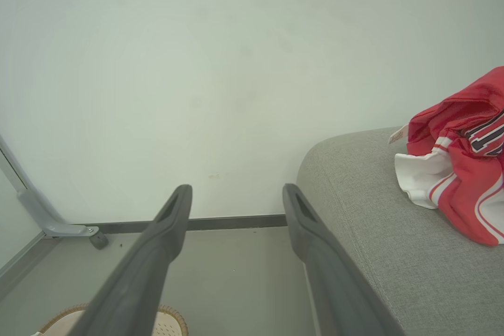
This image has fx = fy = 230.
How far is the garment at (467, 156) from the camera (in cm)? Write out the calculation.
True size ≈ 15.0 cm
Edges: (467, 86), (467, 236)
Size in pixels = 236 − 86 = 150 px
Depth = focal length × true size ÷ size in pixels = 230 × 15.0 ÷ 150 = 23.0 cm
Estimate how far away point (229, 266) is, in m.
0.652
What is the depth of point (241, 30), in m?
0.463
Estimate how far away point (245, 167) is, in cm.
64.2
